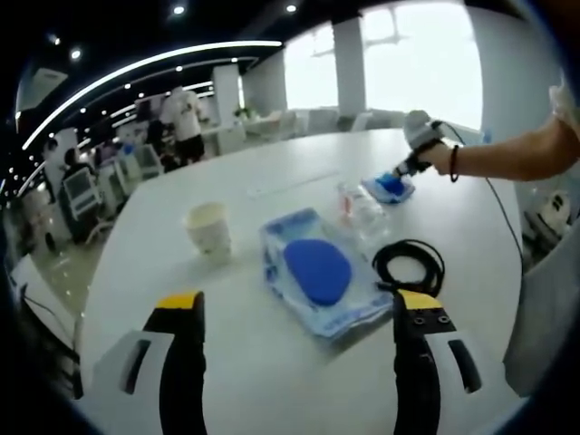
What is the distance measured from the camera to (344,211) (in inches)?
13.95

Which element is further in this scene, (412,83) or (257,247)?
(412,83)

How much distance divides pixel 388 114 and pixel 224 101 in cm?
438.9

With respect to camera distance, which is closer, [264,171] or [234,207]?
[234,207]

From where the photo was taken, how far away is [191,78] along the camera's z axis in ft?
13.580

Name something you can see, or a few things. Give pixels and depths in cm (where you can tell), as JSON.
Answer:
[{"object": "blue packet", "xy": [389, 187], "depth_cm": 41.3}, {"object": "white table", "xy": [182, 262], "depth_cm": 27.9}, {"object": "paper cup", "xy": [209, 227], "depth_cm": 23.3}, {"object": "black coiled cable", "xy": [409, 262]}, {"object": "crumpled clear bottle", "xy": [362, 209]}]

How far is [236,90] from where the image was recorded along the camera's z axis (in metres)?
4.492

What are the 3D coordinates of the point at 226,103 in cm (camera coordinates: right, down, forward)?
(-200.6, -304.7, 452.3)

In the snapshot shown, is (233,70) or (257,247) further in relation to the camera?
(233,70)

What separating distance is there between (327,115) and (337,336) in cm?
254.8

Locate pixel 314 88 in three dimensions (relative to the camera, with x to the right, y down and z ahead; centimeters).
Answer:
(34.3, -245.1, 323.4)

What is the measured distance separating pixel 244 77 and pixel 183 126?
15.055 ft

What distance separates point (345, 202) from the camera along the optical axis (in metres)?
0.342

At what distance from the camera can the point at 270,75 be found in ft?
13.551

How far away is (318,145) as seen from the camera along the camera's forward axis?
3.027 feet

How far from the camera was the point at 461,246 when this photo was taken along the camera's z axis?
25.0cm

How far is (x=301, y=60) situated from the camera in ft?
10.271

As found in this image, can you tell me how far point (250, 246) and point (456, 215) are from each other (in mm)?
445
